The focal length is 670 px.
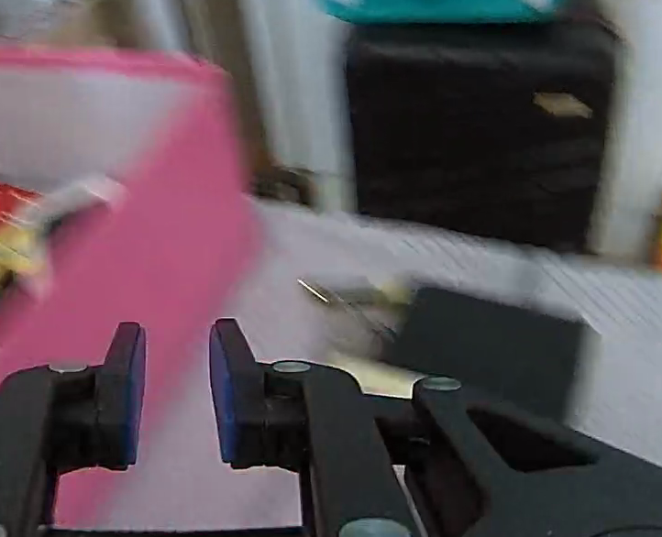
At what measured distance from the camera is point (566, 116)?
2.503 ft

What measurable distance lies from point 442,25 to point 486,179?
0.200 meters

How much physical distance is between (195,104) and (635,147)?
92.8 cm

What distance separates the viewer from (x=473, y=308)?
300 mm

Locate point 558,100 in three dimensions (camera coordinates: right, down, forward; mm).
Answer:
(272, -185, 751)

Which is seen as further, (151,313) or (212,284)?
(212,284)

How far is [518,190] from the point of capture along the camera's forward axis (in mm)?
852

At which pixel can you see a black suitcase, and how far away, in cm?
[481, 120], 79.4 cm

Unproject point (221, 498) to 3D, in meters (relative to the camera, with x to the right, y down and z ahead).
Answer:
(-0.040, 0.093, 0.262)

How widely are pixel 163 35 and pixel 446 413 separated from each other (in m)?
1.314

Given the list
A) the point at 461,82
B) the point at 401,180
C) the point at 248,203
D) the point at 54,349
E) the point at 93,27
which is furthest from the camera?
the point at 93,27

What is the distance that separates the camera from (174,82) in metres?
0.296

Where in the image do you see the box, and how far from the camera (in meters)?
(141,192), 0.238 meters

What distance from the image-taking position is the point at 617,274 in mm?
322

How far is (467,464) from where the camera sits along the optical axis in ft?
0.249

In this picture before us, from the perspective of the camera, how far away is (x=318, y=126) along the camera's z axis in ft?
3.833

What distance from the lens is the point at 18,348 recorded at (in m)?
0.190

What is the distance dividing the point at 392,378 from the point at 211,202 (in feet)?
0.354

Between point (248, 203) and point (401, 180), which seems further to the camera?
point (401, 180)
